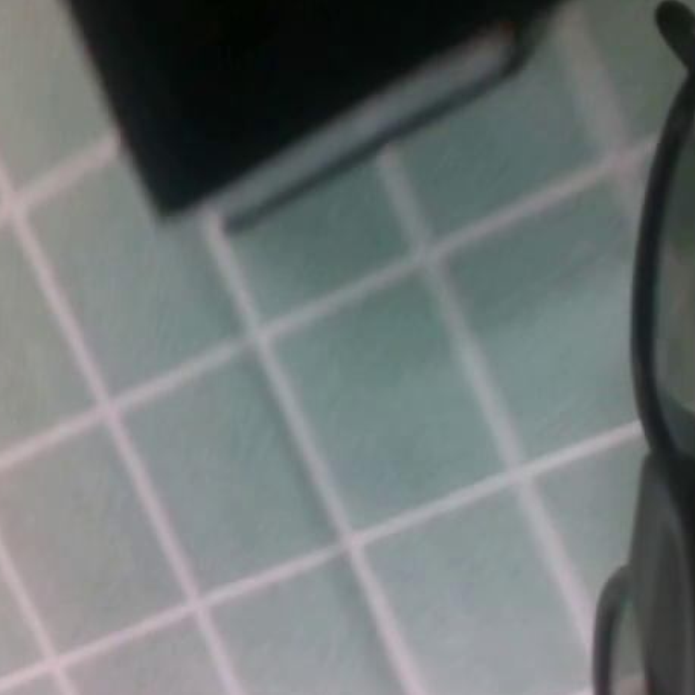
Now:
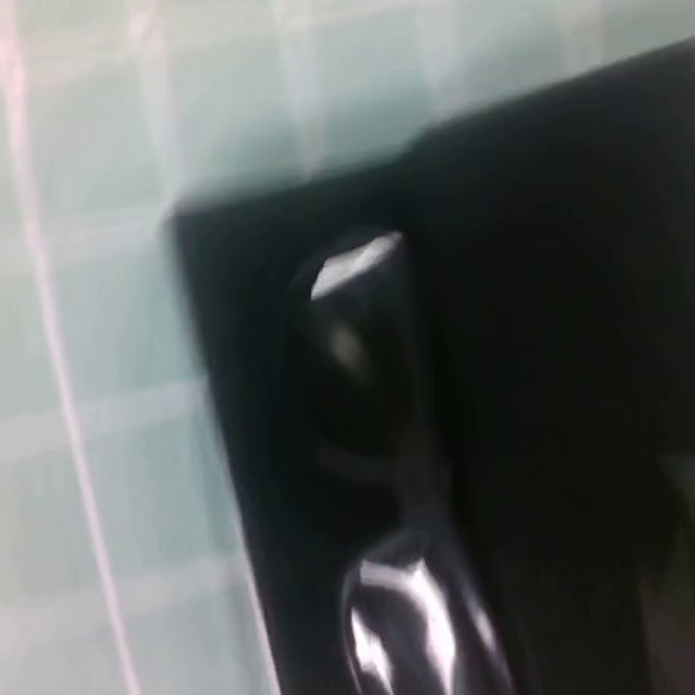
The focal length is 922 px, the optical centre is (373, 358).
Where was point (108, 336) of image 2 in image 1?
out of view
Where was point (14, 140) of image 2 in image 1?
out of view
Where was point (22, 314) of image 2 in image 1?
out of view
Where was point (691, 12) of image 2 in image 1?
out of view
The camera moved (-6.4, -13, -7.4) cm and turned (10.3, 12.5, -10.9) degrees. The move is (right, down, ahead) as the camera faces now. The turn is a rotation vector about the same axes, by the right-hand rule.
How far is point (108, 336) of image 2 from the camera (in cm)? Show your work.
Match in image 1: out of view, so can't triangulate
Depth by eye ≈ 28.3 cm
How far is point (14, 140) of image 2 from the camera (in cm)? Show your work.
Match in image 1: out of view, so can't triangulate
Depth by eye ≈ 28.4 cm
